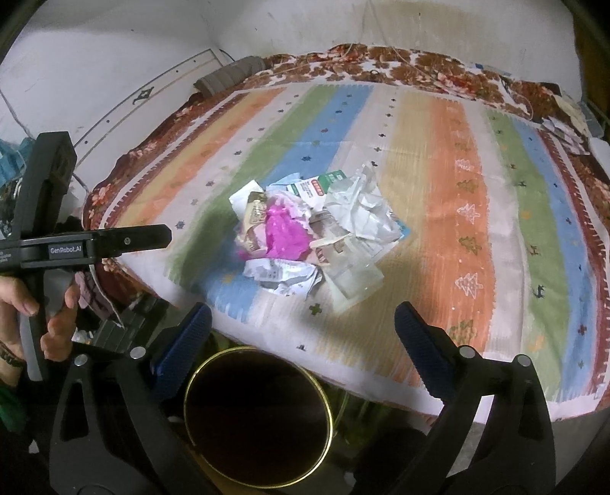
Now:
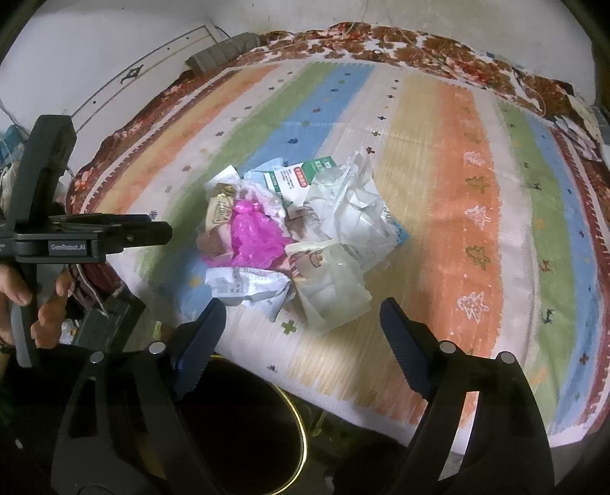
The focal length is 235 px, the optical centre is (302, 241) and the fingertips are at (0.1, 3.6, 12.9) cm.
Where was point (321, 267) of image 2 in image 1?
[342, 253]
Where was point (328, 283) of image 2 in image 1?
[349, 267]
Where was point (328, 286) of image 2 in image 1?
[349, 269]
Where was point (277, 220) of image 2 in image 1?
[301, 222]
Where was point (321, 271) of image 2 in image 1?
[342, 257]
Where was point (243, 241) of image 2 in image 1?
[276, 237]
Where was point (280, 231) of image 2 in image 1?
[305, 230]
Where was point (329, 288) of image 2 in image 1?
[350, 271]
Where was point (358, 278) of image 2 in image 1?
[371, 263]
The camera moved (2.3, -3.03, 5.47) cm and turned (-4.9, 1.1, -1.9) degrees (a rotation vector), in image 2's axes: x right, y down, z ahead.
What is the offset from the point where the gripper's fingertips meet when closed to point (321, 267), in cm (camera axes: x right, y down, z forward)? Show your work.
In image 1: (342, 253)
Lens distortion: small
Without the rotation = (342, 253) rotated by (4.9, -1.1, 1.9) degrees = (337, 234)
Shift in y = 234 - 267 = -33 px
Pixels from centre = 234 - 241 = -7 px
Depth = (focal length * move down - pixels from centre * move ahead) / shift = (235 * (-3.03) - (-7) * 5.47) / (-33) = (-712.05 - (-38.29)) / (-33) = -673.76 / (-33) = 20.4 cm
Right of the camera = (x - centre x) * depth / focal length = (321 - 302) * 20.4 / 235 = 1.6 cm
Down from the camera = (y - centre y) * depth / focal length = (267 - 241) * 20.4 / 235 = 2.3 cm
From the fingertips = (right, down, depth) - fingertips = (1.6, 2.3, 20.4) - (0.1, 3.6, 12.9) = (1.5, -1.3, 7.5) cm
Would the fingertips close on that exact spot? no
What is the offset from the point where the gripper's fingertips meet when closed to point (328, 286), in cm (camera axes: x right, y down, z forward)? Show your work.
In image 1: (349, 269)
Lens distortion: small
Without the rotation = (349, 269) rotated by (4.9, -1.1, 1.9) degrees = (343, 250)
Shift in y = 250 - 286 = -36 px
Pixels from centre = 250 - 241 = 9 px
Depth = (focal length * move down - pixels from centre * move ahead) / shift = (235 * (-3.03) - 9 * 5.47) / (-36) = (-712.05 - 49.23) / (-36) = -761.28 / (-36) = 21.1 cm
Right of the camera ~ 2.4 cm
Down from the camera ~ 4.2 cm
From the fingertips = (right, down, depth) - fingertips = (2.4, 4.2, 21.1) - (0.1, 3.6, 12.9) = (2.3, 0.6, 8.2) cm
Would the fingertips close on that exact spot? no
